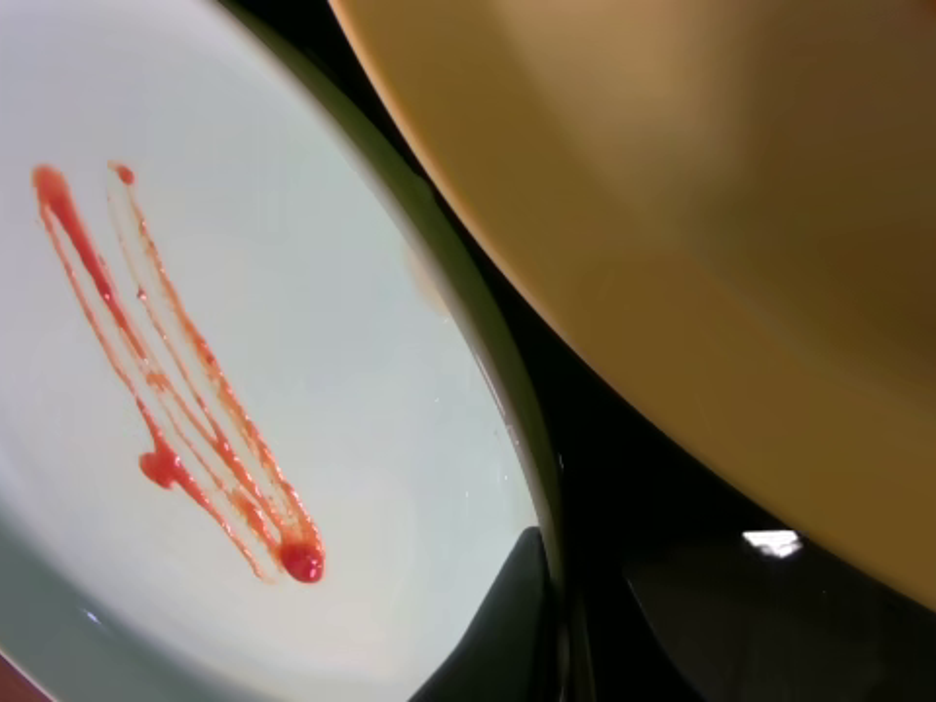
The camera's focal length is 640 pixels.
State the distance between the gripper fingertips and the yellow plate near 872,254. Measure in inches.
2.5 in, roughly.

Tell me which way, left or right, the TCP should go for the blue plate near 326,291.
Left, judging by the image.

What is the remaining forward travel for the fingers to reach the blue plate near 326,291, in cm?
That'd be 2.4 cm.

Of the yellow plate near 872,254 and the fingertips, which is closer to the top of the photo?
The yellow plate near 872,254 is closer to the top edge than the fingertips.

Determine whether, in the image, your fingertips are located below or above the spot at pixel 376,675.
In the image, the fingertips are above the spot at pixel 376,675.

